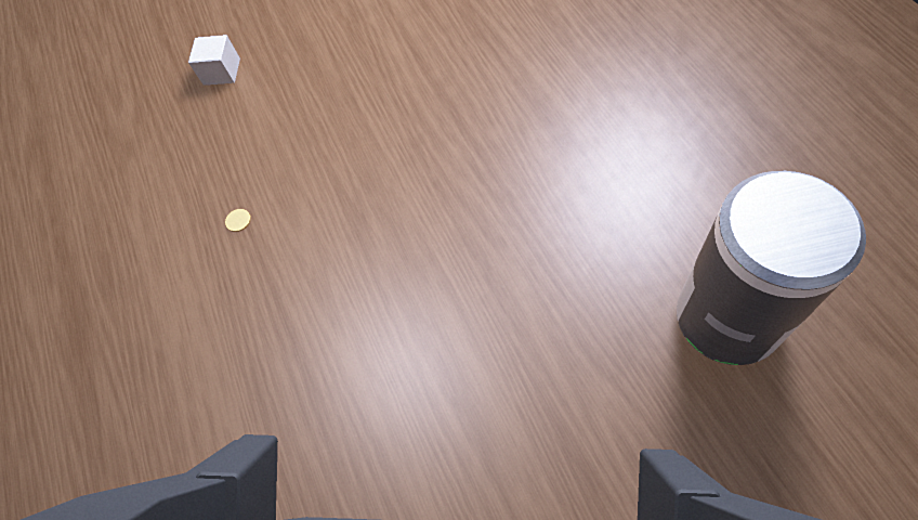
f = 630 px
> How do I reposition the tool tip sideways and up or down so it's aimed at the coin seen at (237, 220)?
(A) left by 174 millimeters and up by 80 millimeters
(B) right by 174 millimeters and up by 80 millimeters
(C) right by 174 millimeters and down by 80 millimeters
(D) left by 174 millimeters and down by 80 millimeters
A
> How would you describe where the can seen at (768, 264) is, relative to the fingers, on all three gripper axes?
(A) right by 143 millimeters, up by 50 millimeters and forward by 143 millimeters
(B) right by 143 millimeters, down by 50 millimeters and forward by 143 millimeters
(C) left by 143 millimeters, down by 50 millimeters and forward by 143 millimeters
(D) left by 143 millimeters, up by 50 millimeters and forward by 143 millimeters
A
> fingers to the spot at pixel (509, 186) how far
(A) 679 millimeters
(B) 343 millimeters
B
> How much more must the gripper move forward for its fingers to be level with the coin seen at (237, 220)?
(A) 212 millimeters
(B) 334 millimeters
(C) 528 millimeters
B
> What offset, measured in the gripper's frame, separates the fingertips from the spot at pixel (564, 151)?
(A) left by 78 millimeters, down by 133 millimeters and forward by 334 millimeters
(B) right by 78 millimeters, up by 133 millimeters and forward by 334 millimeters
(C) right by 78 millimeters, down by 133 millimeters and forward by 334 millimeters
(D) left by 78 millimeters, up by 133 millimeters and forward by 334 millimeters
B
